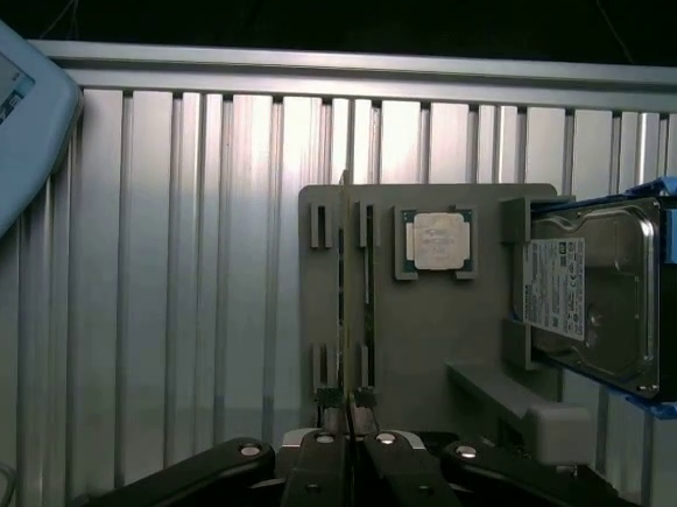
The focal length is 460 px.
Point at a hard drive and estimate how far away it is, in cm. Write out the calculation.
Location: (601, 273)
Edges: (600, 199), (600, 380)
Span in pixels = 380 - 199 = 181 px
Real span ≈ 10.3 cm
Depth = focal length * real span / span in pixels = 460 * 10.3 / 181 = 26.2 cm
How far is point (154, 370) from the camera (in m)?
0.366
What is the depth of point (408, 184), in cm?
36.3
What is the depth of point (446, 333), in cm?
36.3
